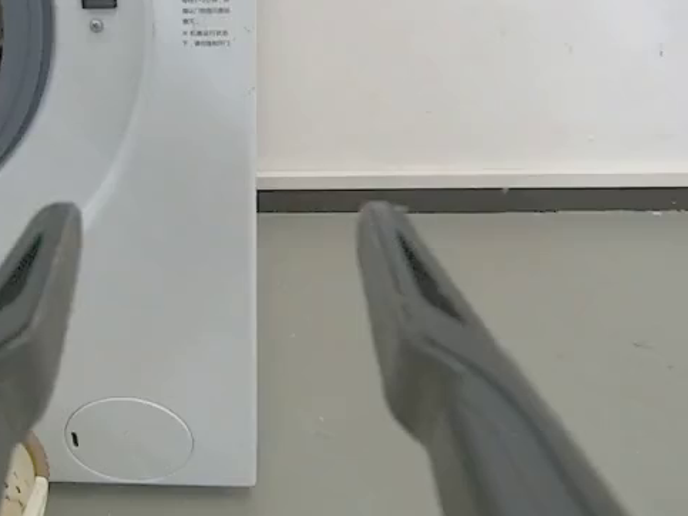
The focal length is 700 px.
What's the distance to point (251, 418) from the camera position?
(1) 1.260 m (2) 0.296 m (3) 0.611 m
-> 3
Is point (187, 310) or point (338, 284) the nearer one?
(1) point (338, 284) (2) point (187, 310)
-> 2
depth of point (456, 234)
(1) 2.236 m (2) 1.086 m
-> 2
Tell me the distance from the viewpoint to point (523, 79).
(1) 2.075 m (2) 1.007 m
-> 2
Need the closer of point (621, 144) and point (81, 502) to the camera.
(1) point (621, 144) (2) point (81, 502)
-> 2
